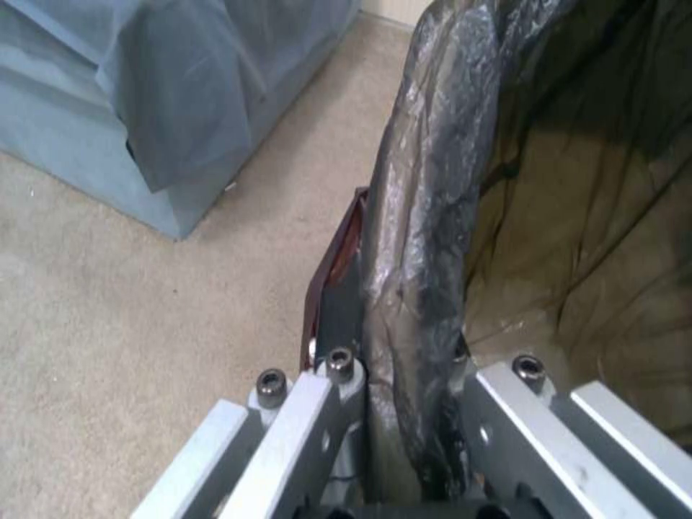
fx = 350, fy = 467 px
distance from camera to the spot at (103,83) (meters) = 0.308
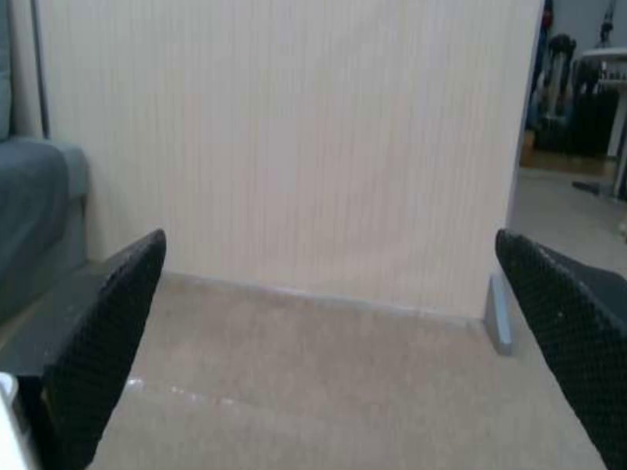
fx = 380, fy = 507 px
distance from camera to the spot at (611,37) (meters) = 5.187
